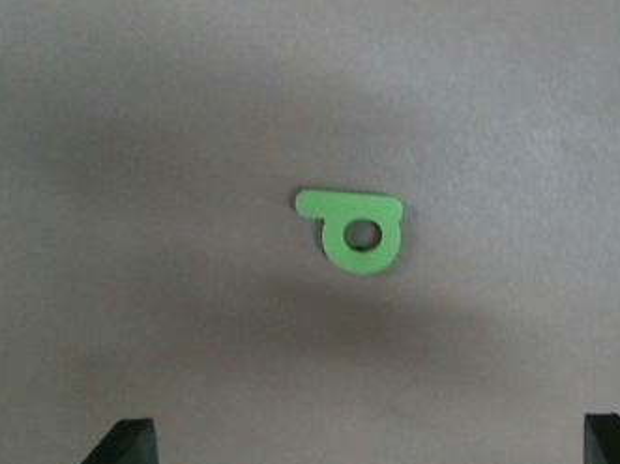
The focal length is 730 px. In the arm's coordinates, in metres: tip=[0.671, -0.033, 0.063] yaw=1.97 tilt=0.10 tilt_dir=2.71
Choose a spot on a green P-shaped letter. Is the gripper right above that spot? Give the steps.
Green P-shaped letter: pixel (351, 231)
Going straight down, the gripper lands at: (367, 343)
Error right in the image ≈ -0.005 m
Error up in the image ≈ 0.036 m
Image right, in the arm's axes = (cos(yaw), sin(yaw)) = (cos(1.97), sin(1.97)) = (-0.389, 0.921)
Image up, in the arm's axes = (-sin(yaw), cos(yaw)) = (-0.921, -0.389)
Move = error right × image right + error up × image up = -0.005 × (-0.389, 0.921) + 0.036 × (-0.921, -0.389) = (-0.031, -0.019) m
Target = tip + move = (0.671, -0.033) + (-0.031, -0.019) = (0.640, -0.052) m
Length of the move = √((-0.031)² + (-0.019)²) = 0.036 m
Lined up (within 0.02 m)? 0.036 ≥ 0.02, so no
